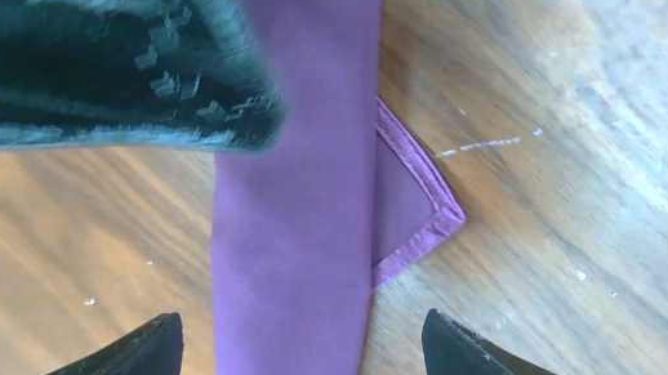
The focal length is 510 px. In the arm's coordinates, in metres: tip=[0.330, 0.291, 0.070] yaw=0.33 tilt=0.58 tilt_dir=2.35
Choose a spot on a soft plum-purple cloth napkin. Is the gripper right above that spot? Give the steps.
Soft plum-purple cloth napkin: at (325, 215)
Where the gripper would land: (329, 276)
Gap right in the picture ≈ -0.003 m
Gap up in the picture ≈ 0.022 m
Picture right, in the arm's axes = (cos(yaw), sin(yaw)) = (cos(0.33), sin(0.33)) = (0.946, 0.324)
Picture up, in the arm's axes = (-sin(yaw), cos(yaw)) = (-0.324, 0.946)
Move = gap right × picture right + gap up × picture up = -0.003 × (0.946, 0.324) + 0.022 × (-0.324, 0.946) = (-0.010, 0.020) m
New position = tip + move = (0.330, 0.291) + (-0.010, 0.020) = (0.320, 0.311) m
Distance to move = √((-0.010)² + 0.020²) = 0.022 m
Lined up (within 0.02 m)? 0.022 ≥ 0.02, so no
